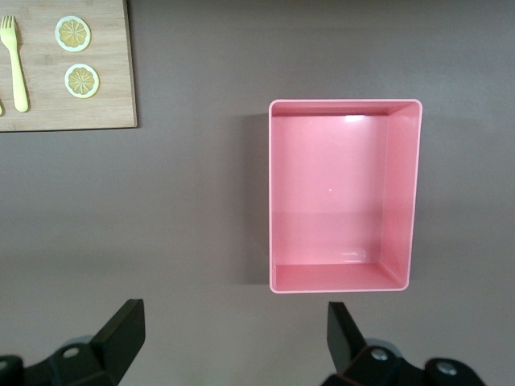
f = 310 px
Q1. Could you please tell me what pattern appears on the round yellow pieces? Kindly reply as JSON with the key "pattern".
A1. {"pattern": "citrus slice segments"}

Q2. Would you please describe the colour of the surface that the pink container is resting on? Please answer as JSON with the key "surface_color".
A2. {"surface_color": "grey"}

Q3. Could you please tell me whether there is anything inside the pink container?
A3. No, the pink container is empty.

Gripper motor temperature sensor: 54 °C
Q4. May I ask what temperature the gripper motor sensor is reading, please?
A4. 54 °C

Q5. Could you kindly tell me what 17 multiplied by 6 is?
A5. 17 multiplied by 6 is 102.

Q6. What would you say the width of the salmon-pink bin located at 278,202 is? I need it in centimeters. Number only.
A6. 26.0

